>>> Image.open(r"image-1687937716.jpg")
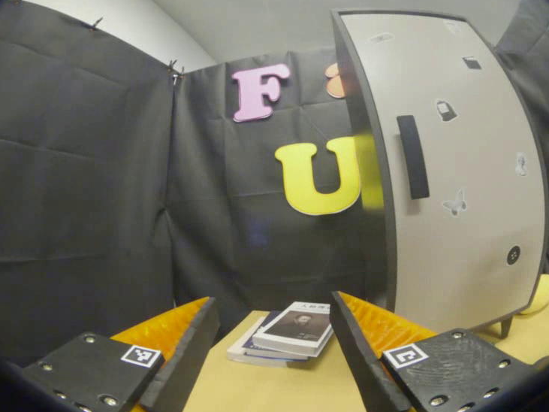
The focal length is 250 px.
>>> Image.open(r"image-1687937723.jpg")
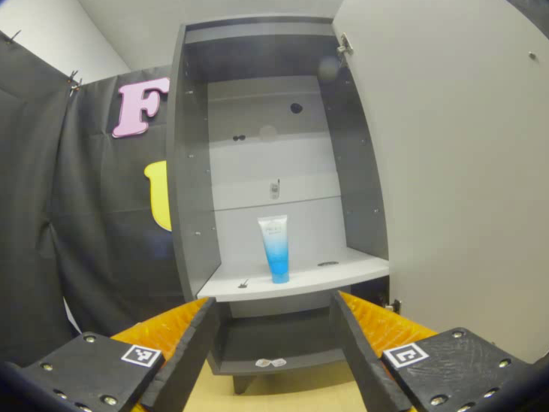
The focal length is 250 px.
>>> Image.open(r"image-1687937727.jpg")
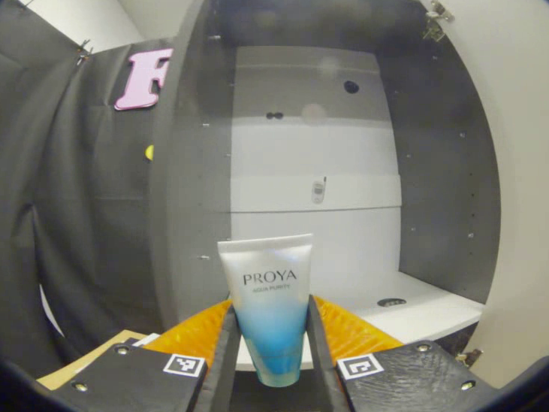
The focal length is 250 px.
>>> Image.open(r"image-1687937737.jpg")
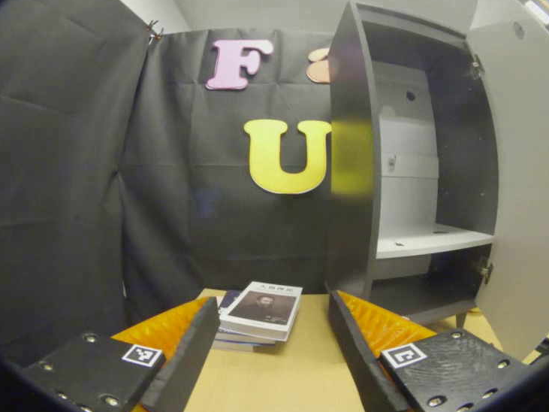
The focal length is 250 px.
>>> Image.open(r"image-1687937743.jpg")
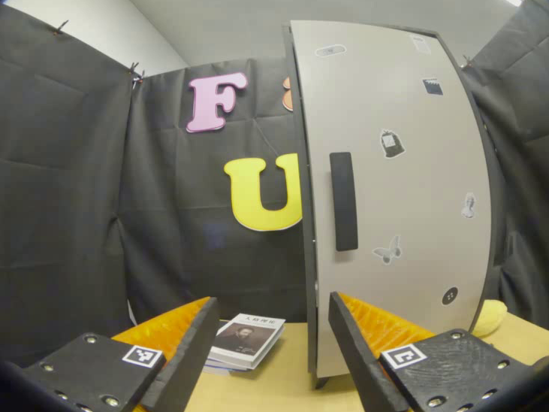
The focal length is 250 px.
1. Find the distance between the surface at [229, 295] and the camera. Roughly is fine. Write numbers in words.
ninety-four centimetres
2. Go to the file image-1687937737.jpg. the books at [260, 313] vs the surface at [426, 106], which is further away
the surface at [426, 106]
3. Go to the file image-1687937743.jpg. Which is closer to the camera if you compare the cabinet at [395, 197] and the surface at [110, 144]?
the cabinet at [395, 197]
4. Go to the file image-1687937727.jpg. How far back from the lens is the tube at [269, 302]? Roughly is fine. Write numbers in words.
eleven centimetres
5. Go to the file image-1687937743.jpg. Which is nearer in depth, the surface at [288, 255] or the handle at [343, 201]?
the handle at [343, 201]
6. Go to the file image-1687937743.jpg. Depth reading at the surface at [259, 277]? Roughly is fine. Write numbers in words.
ninety-three centimetres
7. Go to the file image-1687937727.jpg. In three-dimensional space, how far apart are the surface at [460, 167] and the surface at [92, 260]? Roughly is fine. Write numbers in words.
one hundred four centimetres
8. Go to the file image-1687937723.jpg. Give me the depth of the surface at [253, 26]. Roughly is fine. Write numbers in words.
forty-two centimetres
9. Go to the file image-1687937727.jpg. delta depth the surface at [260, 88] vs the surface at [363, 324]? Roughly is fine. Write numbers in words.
forty-two centimetres
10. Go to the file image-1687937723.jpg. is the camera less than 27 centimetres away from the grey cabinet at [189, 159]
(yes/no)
no
